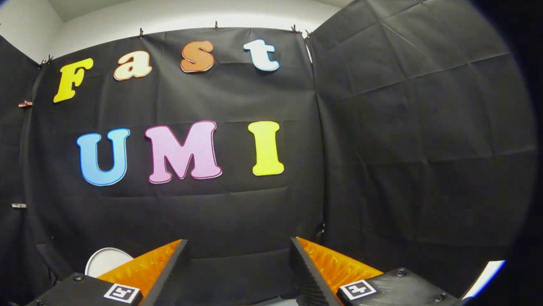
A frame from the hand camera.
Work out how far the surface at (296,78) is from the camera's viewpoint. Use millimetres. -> About 1161 millimeters.
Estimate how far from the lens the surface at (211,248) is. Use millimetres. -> About 876 millimeters.
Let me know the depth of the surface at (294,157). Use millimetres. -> About 1086 millimeters.
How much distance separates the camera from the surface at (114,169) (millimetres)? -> About 799 millimeters.
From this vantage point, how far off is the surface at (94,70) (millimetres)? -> About 807 millimeters.
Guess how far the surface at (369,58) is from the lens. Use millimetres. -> About 846 millimeters.
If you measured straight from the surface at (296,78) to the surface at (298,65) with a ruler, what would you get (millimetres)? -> About 115 millimeters.
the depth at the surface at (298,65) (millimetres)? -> About 1174 millimeters.
